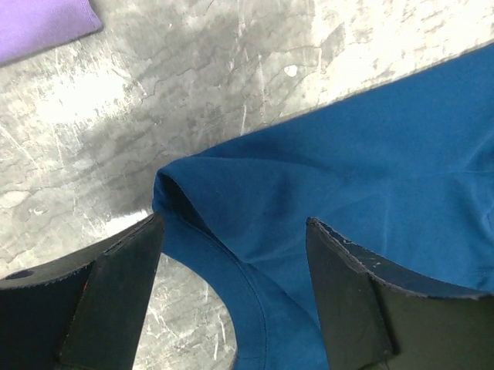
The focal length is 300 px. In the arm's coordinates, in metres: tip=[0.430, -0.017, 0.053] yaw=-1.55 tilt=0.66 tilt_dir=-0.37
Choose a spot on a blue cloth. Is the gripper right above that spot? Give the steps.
Blue cloth: pixel (391, 163)
Where the gripper would land: (226, 211)
Error right in the picture ≈ 0.122 m
Error up in the picture ≈ 0.016 m
Picture right, in the arm's axes = (cos(yaw), sin(yaw)) = (cos(-1.55), sin(-1.55)) = (0.021, -1.000)
Picture up, in the arm's axes = (-sin(yaw), cos(yaw)) = (1.000, 0.021)
Move = error right × picture right + error up × picture up = 0.122 × (0.021, -1.000) + 0.016 × (1.000, 0.021) = (0.019, -0.122) m
New position = tip + move = (0.430, -0.017) + (0.019, -0.122) = (0.449, -0.139) m
Length of the move = √(0.019² + (-0.122)²) = 0.123 m
Lined up (within 0.02 m)? 0.123 ≥ 0.02, so no
